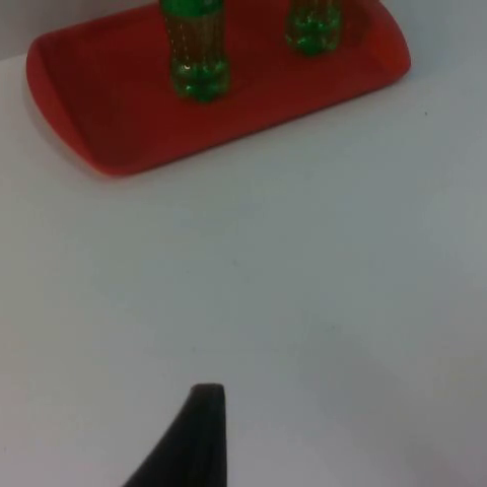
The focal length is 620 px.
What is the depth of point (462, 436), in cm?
40.8
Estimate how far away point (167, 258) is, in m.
0.511
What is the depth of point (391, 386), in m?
0.432
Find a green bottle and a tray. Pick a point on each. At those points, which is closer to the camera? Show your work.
Green bottle: at (194, 20), depth: about 56.2 cm
Tray: at (97, 73), depth: about 67.0 cm
Compare the depths: 56.2 < 67.0
Closer: green bottle
